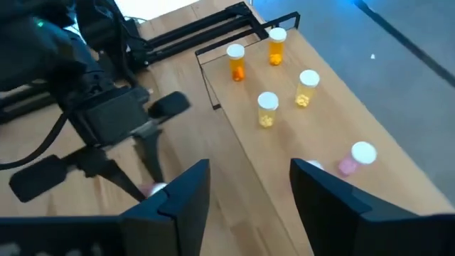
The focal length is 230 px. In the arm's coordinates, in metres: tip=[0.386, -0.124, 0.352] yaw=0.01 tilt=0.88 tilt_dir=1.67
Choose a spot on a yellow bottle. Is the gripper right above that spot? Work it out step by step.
Yellow bottle: at (236, 50)
Where the gripper would land: (260, 235)
Error right in the image ≈ -0.020 m
Error up in the image ≈ 0.236 m
Image right, in the arm's axes = (cos(yaw), sin(yaw)) = (cos(0.01), sin(0.01)) = (1.000, 0.010)
Image up, in the arm's axes = (-sin(yaw), cos(yaw)) = (-0.010, 1.000)
Move = error right × image right + error up × image up = -0.020 × (1.000, 0.010) + 0.236 × (-0.010, 1.000) = (-0.022, 0.236) m
Goal = tip + move = (0.386, -0.124) + (-0.022, 0.236) = (0.364, 0.112) m
Distance to move = √((-0.022)² + 0.236²) = 0.237 m
Lined up (within 0.02 m)? 0.237 ≥ 0.02, so no
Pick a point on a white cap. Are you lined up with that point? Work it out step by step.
White cap: at (267, 99)
Where the gripper would land: (260, 235)
Error right in the image ≈ 0.020 m
Error up in the image ≈ 0.144 m
Image right, in the arm's axes = (cos(yaw), sin(yaw)) = (cos(0.01), sin(0.01)) = (1.000, 0.010)
Image up, in the arm's axes = (-sin(yaw), cos(yaw)) = (-0.010, 1.000)
Move = error right × image right + error up × image up = 0.020 × (1.000, 0.010) + 0.144 × (-0.010, 1.000) = (0.019, 0.144) m
Goal = tip + move = (0.386, -0.124) + (0.019, 0.144) = (0.405, 0.020) m
Distance to move = √(0.019² + 0.144²) = 0.145 m
Lined up (within 0.02 m)? 0.145 ≥ 0.02, so no
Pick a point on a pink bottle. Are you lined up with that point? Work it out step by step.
Pink bottle: at (362, 156)
Where the gripper would land: (260, 235)
Error right in the image ≈ 0.120 m
Error up in the image ≈ 0.062 m
Image right, in the arm's axes = (cos(yaw), sin(yaw)) = (cos(0.01), sin(0.01)) = (1.000, 0.010)
Image up, in the arm's axes = (-sin(yaw), cos(yaw)) = (-0.010, 1.000)
Move = error right × image right + error up × image up = 0.120 × (1.000, 0.010) + 0.062 × (-0.010, 1.000) = (0.119, 0.063) m
Goal = tip + move = (0.386, -0.124) + (0.119, 0.063) = (0.505, -0.061) m
Distance to move = √(0.119² + 0.063²) = 0.135 m
Lined up (within 0.02 m)? 0.135 ≥ 0.02, so no
